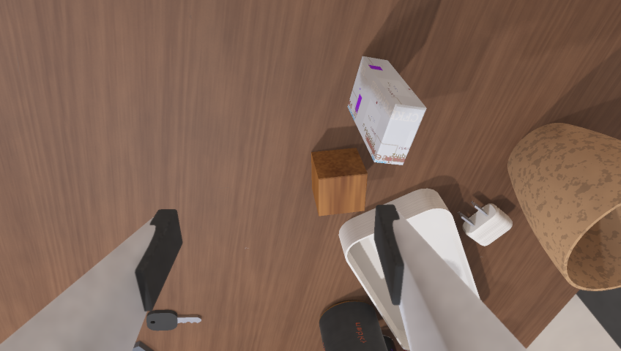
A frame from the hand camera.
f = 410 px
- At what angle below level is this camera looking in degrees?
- 52 degrees
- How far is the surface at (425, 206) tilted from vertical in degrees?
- 1 degree
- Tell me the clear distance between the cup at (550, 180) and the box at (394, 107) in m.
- 0.100m
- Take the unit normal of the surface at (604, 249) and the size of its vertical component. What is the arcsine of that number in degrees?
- 7 degrees
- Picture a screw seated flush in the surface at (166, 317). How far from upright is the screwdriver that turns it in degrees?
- 0 degrees
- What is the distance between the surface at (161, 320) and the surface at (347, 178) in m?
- 0.212m
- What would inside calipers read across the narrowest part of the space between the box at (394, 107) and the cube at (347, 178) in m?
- 0.028m
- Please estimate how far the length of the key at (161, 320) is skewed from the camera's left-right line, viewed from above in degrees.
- 9 degrees
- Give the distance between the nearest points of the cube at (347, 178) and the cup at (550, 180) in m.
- 0.103m
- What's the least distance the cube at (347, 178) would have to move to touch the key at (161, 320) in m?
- 0.160m
